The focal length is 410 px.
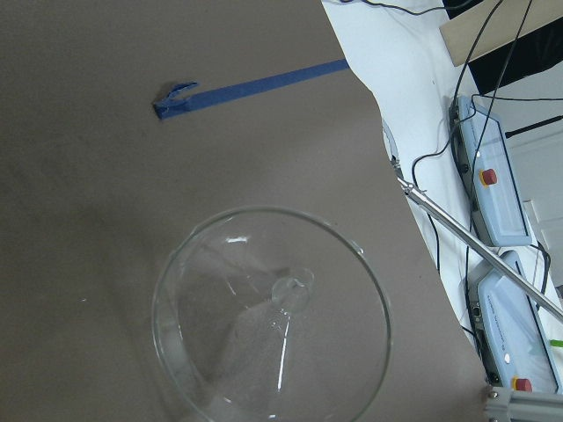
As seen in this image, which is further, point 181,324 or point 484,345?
point 484,345

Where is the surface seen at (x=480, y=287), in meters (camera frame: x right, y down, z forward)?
(0.326, 0.123, 0.667)

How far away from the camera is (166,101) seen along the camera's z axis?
245 mm

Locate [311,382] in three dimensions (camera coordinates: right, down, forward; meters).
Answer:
(0.020, 0.113, 0.270)

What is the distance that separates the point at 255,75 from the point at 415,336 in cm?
26.0

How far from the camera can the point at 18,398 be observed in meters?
0.165

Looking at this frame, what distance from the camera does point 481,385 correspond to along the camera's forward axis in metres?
0.421

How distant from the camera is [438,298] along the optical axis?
40.3cm

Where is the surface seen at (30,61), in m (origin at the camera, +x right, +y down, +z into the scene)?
(-0.122, -0.073, 0.198)

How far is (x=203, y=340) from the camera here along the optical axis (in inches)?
8.93

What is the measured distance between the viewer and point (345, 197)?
34.1 cm

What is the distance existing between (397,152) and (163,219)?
459mm

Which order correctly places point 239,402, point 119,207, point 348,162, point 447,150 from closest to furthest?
point 119,207
point 239,402
point 348,162
point 447,150

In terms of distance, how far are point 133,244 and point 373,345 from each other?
0.668 ft

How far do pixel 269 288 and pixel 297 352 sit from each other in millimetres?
46

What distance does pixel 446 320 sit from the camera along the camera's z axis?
40.4 centimetres

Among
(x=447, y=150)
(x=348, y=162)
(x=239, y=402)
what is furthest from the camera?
(x=447, y=150)

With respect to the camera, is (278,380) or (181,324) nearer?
(181,324)

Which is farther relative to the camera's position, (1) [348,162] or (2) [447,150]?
(2) [447,150]

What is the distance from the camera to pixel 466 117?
77.2 cm

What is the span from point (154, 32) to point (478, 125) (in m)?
0.720

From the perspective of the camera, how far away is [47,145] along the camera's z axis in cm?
19.5

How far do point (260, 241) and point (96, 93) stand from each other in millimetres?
129
